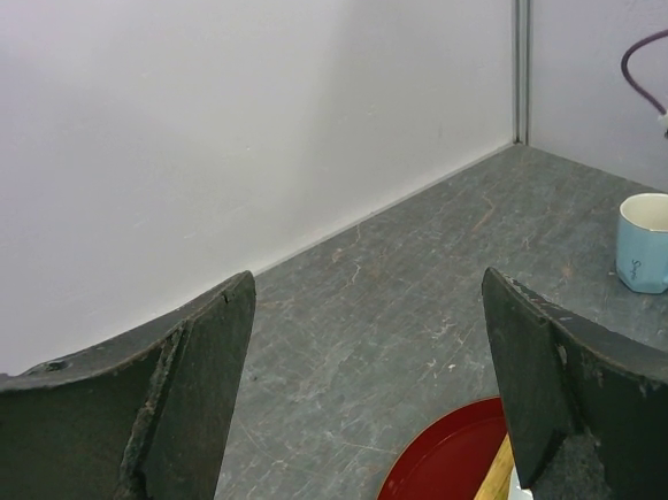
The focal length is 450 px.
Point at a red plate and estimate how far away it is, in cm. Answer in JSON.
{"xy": [445, 462], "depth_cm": 44.2}
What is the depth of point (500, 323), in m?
0.13
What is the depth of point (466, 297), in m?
0.63
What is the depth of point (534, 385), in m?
0.10
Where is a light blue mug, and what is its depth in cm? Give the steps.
Pixel: (658, 223)
Edge pixels: (662, 194), (662, 291)
Span in pixels = 291 − 194 = 97 px
True span ≈ 12.1 cm
Depth = focal length × true span ÷ span in pixels = 450 × 12.1 ÷ 97 = 56.1 cm
